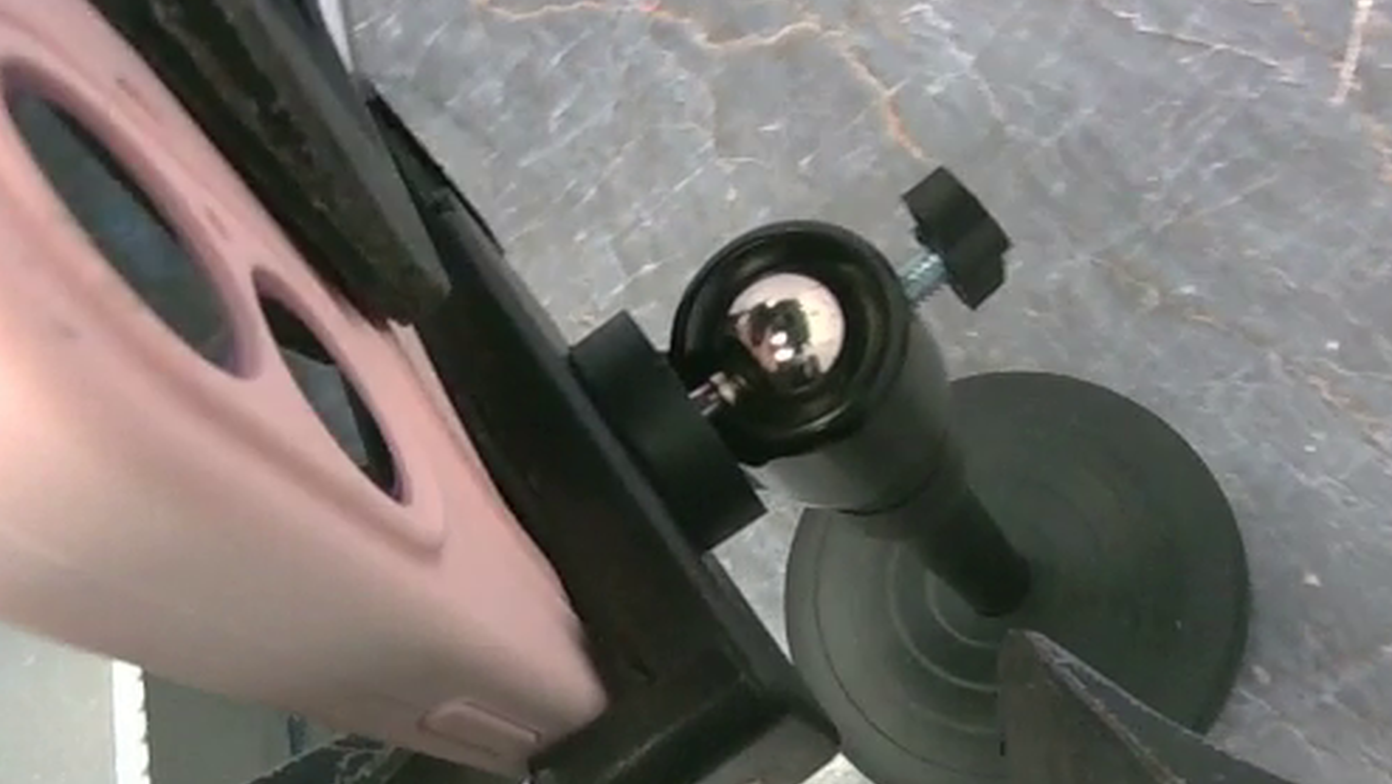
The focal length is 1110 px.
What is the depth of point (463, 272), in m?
0.110
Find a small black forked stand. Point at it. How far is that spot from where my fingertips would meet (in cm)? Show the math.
Where the fingertips would meet: pixel (767, 664), depth ≈ 14.9 cm
Small black forked stand: pixel (1134, 571), depth ≈ 26.2 cm
Forward = object depth − fingertip depth = 26.2 − 14.9 = 11.3 cm
Right of the fingertips ≈ 8.6 cm
Down from the fingertips ≈ -0.6 cm
Distance = √(forward² + right² + down²) = √(11.3² + 8.6² + (-0.6)²) = 14.2 cm
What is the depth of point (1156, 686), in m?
0.256
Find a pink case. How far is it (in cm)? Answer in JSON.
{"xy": [119, 494], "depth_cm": 4.3}
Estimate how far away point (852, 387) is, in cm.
11.5
